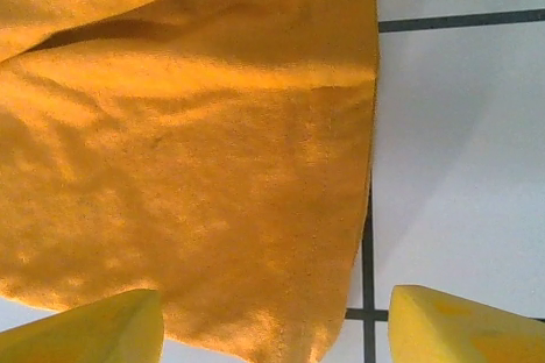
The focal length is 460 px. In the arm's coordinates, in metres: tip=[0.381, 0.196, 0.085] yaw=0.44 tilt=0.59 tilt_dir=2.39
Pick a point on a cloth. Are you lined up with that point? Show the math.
Cloth: pixel (134, 38)
Going straight down, the gripper lands at: (322, 255)
Gap right in the image ~ -0.068 m
Gap up in the image ~ 0.082 m
Image right, in the arm's axes = (cos(yaw), sin(yaw)) = (cos(0.44), sin(0.44)) = (0.905, 0.426)
Image up, in the arm's axes = (-sin(yaw), cos(yaw)) = (-0.426, 0.905)
Move = gap right * image right + gap up * image up = -0.068 * (0.905, 0.426) + 0.082 * (-0.426, 0.905) = (-0.096, 0.045) m
Goal = tip + move = (0.381, 0.196) + (-0.096, 0.045) = (0.285, 0.241) m
Length of the move = sqrt((-0.096)**2 + 0.045**2) = 0.106 m
Lined up (within 0.02 m)? 0.106 >= 0.02, so no
